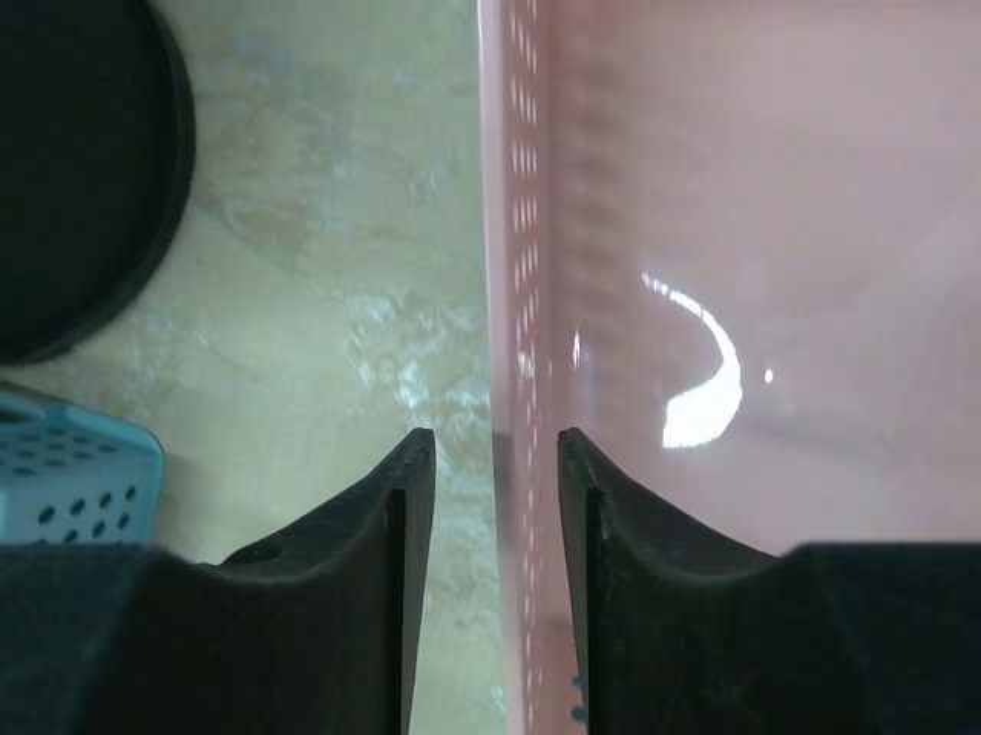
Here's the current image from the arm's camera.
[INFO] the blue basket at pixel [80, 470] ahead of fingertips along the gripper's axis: 2 inches
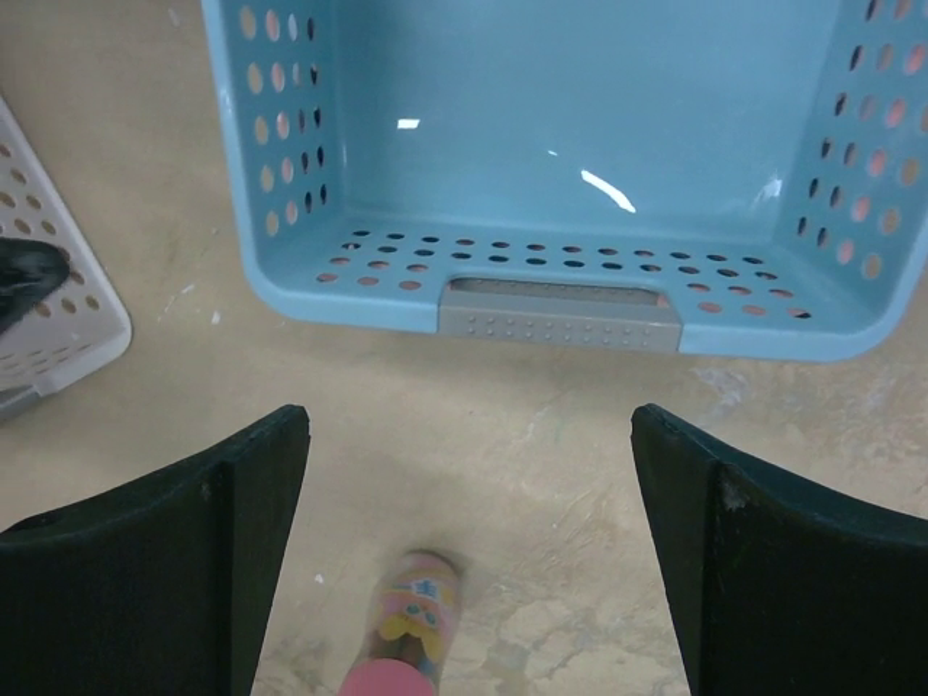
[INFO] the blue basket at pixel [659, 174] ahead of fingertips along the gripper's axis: 6 inches
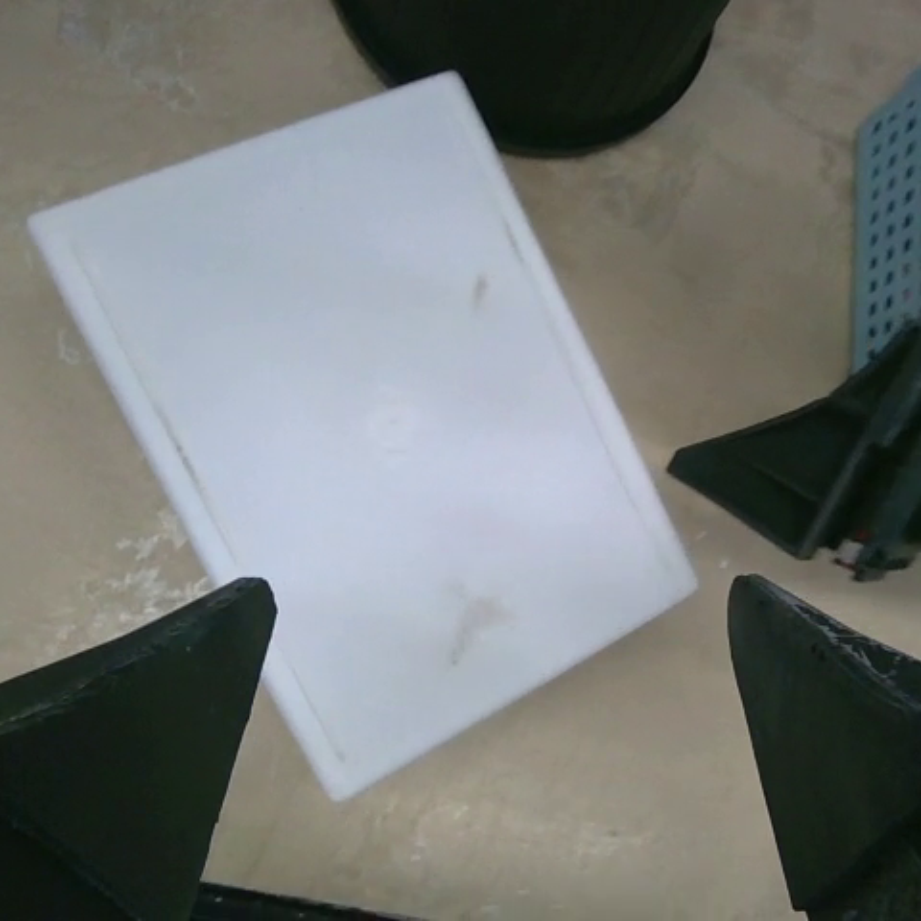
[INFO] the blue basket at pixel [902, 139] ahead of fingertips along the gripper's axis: 14 inches
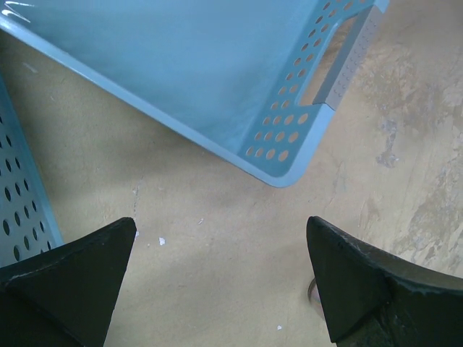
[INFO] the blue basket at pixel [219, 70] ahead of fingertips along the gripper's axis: 6 inches
